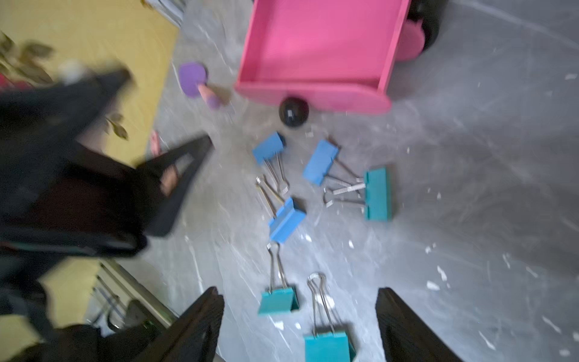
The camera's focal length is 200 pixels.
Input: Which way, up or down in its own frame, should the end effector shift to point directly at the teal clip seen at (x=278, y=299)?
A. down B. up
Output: A
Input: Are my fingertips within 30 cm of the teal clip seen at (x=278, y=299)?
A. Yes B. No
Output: A
